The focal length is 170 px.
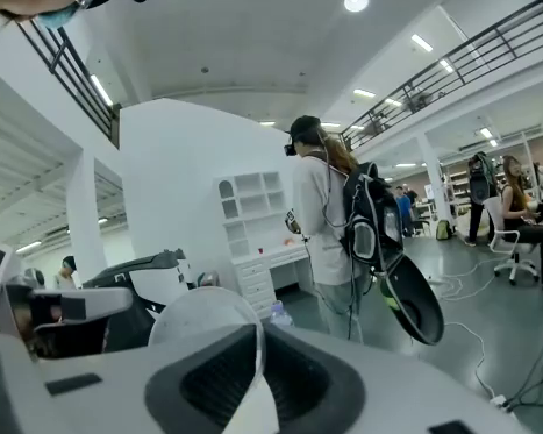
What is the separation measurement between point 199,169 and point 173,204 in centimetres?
60.7

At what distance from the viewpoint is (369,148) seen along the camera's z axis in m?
4.279

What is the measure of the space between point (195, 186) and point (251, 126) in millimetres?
1357

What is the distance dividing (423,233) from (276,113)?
21.748 ft

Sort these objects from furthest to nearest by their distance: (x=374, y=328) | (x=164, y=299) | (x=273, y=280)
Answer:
(x=273, y=280) → (x=374, y=328) → (x=164, y=299)

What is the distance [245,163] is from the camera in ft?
8.418

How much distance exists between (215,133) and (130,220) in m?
1.761

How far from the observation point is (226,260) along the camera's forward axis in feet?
7.429

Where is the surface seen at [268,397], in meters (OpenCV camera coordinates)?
(-0.002, 0.423, 0.289)

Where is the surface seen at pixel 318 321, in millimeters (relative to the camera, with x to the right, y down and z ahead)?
(495, 1068, 1591)

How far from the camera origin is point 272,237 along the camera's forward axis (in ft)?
8.142

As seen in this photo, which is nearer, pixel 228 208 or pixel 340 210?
pixel 340 210

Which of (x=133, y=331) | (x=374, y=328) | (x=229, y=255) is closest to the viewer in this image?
(x=133, y=331)

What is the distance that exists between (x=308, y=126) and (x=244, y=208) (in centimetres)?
162.3

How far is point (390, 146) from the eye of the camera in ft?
12.325

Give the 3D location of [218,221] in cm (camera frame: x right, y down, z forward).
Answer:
(-71.1, 5.5, 226.3)

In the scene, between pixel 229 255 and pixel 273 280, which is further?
pixel 273 280

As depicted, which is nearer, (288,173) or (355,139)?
(288,173)

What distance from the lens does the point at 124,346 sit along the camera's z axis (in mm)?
552

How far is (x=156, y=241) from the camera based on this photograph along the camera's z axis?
6.590 feet

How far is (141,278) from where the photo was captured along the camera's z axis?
0.882 metres

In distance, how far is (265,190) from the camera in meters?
2.446

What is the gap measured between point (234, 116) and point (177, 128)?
91.9 centimetres
